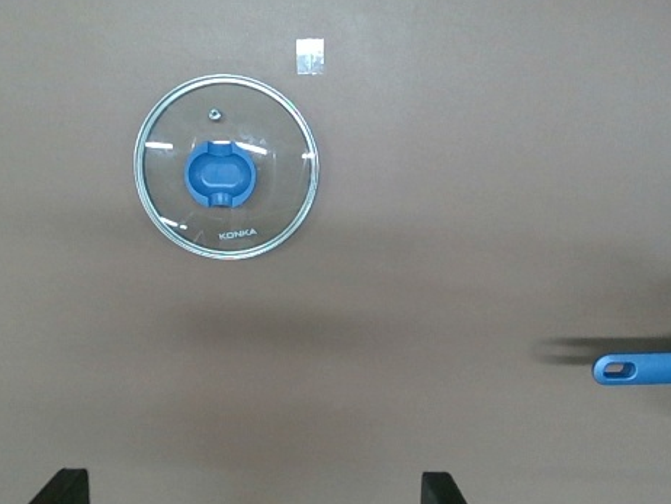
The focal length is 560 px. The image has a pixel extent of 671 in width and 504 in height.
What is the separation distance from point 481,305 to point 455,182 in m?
0.129

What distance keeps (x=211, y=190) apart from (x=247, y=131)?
0.077m

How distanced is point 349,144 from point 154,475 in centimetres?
40.6

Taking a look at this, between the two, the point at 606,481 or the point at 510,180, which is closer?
the point at 510,180

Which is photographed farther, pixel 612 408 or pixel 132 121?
pixel 612 408

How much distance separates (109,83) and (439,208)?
327 mm

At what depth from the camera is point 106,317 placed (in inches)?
21.48

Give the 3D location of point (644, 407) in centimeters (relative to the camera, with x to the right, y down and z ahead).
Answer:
(33.1, 16.8, 62.4)

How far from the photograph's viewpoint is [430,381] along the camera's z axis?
593 mm

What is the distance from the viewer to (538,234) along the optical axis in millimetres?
568

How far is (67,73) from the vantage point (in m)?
0.492

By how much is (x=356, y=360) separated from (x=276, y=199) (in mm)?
185

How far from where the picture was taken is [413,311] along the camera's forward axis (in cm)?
57.4

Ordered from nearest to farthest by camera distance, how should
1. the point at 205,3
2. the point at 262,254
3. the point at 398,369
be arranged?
the point at 205,3, the point at 262,254, the point at 398,369

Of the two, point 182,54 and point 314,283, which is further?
point 314,283

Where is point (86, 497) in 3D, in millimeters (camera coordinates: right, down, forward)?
(-67, 66, 144)

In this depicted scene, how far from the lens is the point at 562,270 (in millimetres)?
579

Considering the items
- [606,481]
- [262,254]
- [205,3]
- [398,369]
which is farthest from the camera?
[606,481]

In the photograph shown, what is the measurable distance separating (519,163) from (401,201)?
0.117 meters

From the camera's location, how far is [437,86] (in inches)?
20.76

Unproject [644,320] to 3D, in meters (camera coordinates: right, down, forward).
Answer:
(0.317, 0.071, 0.599)

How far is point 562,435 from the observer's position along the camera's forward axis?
2.040 feet

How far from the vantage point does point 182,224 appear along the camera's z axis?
0.530 m
